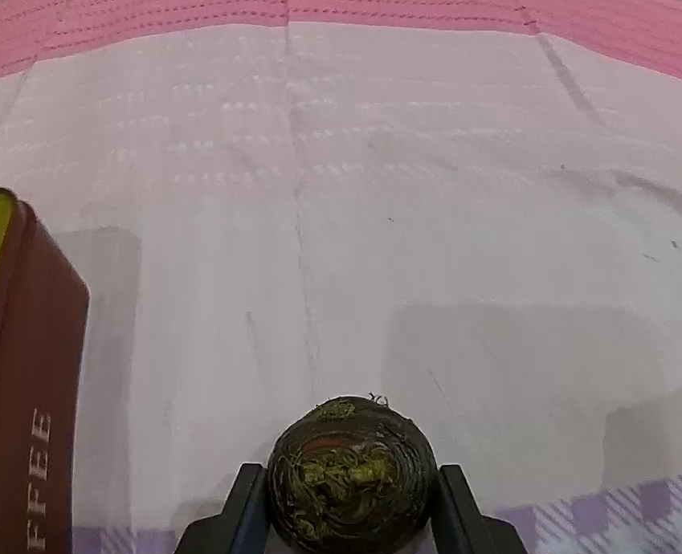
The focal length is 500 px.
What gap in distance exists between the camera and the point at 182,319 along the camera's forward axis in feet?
0.503

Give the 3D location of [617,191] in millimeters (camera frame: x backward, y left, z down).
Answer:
(-190, -119, -41)

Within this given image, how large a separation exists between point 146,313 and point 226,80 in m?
0.125

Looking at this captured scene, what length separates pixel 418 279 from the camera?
0.164 meters

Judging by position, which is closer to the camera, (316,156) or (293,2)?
(316,156)

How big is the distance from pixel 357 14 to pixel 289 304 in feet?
0.631

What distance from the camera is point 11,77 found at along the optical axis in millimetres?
239

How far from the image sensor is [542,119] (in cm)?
21.3

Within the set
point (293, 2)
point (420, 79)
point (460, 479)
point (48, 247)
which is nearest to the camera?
point (460, 479)

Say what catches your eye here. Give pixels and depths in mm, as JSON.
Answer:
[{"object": "tin", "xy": [30, 369], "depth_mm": 114}, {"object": "dark fruit", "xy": [349, 482], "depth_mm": 96}]

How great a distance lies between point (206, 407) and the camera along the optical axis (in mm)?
138

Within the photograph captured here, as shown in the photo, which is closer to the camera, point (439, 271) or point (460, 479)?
point (460, 479)

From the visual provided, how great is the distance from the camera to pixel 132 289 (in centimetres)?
15.9

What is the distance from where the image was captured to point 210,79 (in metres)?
0.222

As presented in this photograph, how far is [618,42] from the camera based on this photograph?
0.891 ft

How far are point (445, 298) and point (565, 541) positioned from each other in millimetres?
86

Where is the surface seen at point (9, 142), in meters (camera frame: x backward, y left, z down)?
(-0.204, 0.166, -0.075)
